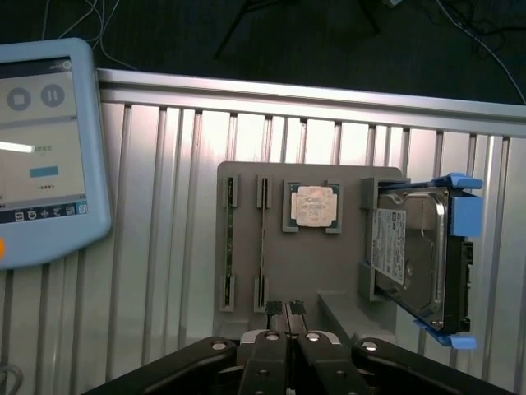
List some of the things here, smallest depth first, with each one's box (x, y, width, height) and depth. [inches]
blue tablet controller: [0, 39, 112, 231]; 12.9 in
computer processor chip: [291, 186, 47, 41]; 13.7 in

